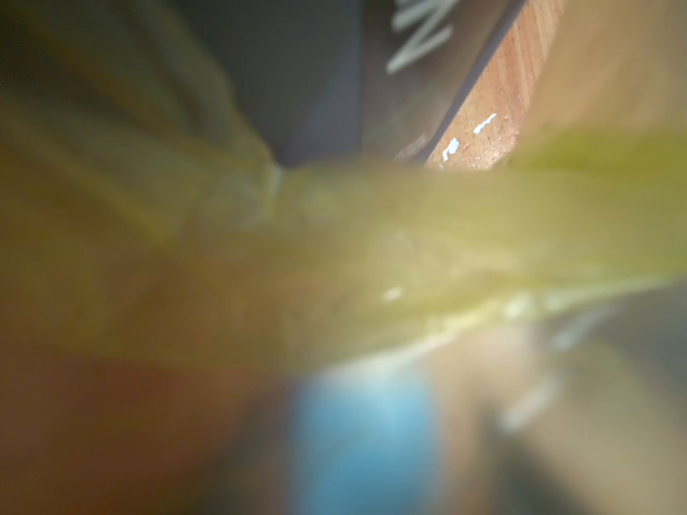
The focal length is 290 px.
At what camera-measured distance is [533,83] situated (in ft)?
0.577

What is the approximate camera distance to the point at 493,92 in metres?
0.178

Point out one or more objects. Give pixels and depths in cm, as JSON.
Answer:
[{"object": "shavings", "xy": [449, 148], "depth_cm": 17.7}]

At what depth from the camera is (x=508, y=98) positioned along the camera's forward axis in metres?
0.177

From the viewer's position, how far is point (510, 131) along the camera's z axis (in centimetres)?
17.4

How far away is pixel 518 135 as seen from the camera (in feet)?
0.569

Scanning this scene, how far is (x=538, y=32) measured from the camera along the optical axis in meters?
0.179
